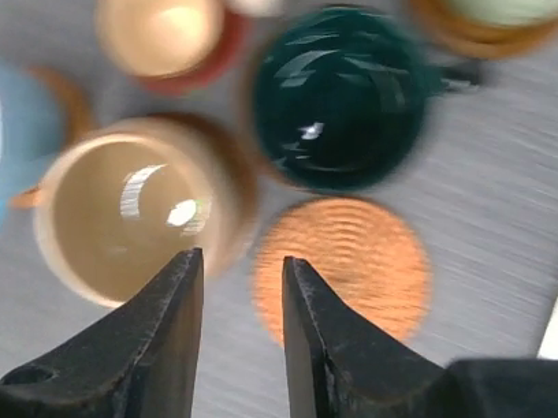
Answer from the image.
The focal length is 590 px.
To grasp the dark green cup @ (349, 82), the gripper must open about 87 millimeters.
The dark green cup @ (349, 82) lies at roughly 319 millimeters from the camera.
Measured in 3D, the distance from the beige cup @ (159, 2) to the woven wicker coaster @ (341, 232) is 171 millimeters.
